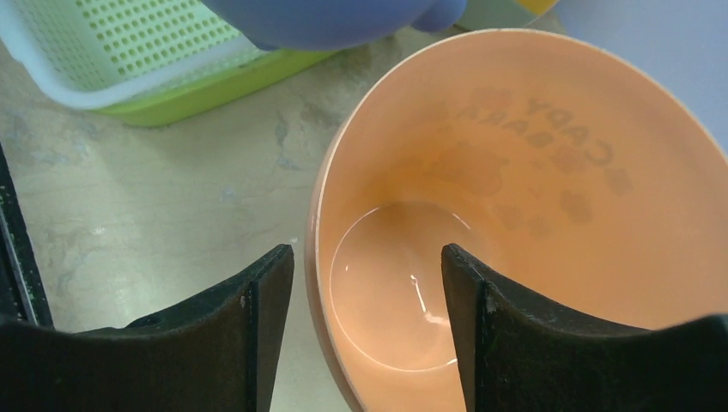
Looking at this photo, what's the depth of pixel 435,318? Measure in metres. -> 0.397
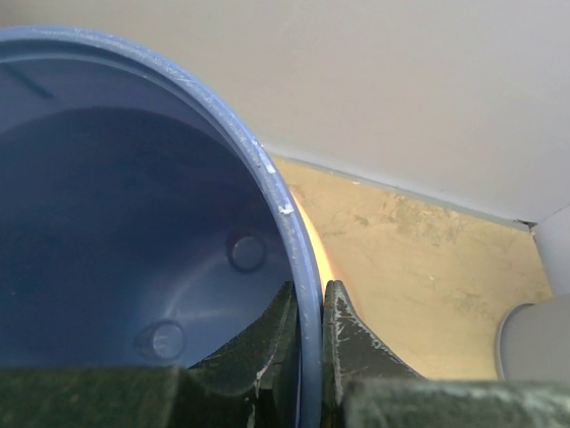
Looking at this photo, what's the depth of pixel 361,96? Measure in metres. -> 0.571
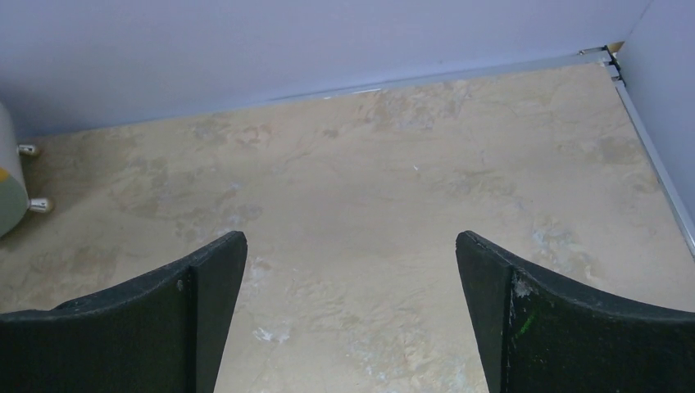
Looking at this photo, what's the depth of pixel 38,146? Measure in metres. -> 0.599
